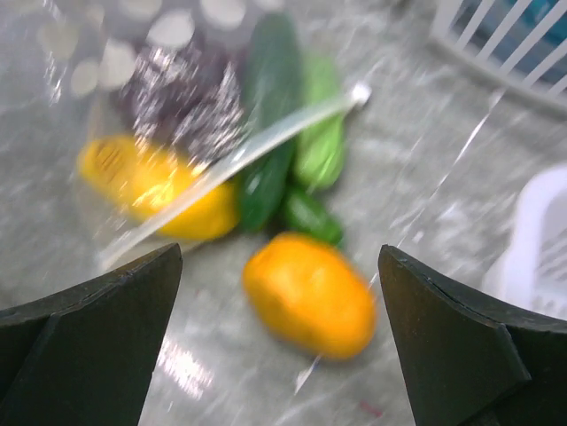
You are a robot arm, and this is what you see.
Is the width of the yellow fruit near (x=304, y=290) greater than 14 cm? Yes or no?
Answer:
no
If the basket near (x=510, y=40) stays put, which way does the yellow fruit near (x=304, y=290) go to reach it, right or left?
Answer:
right
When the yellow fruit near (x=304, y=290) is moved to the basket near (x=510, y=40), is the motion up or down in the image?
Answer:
up
